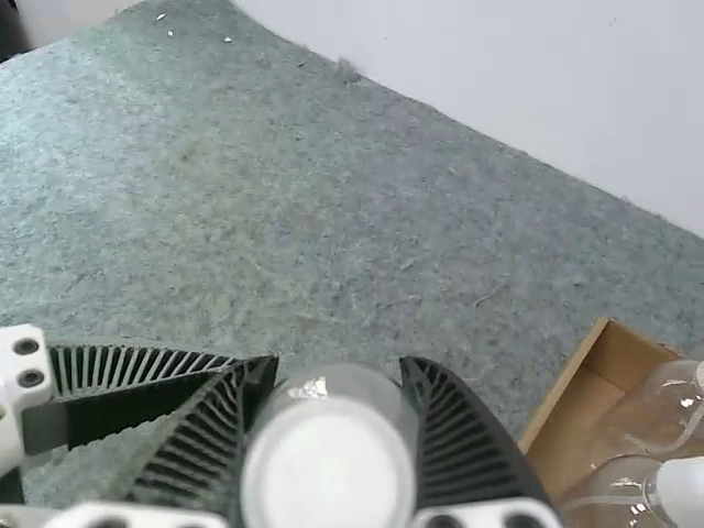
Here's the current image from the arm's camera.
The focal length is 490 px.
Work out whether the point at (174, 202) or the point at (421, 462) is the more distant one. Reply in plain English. That would be the point at (174, 202).
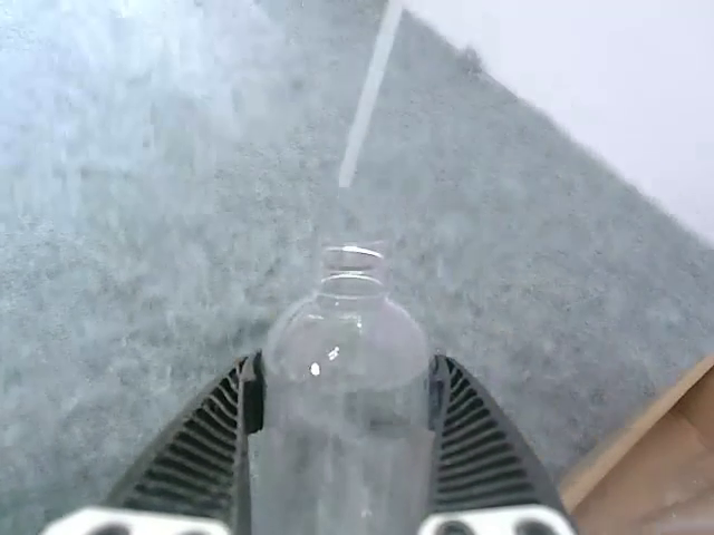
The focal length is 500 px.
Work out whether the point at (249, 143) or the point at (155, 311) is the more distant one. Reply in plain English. That would be the point at (249, 143).
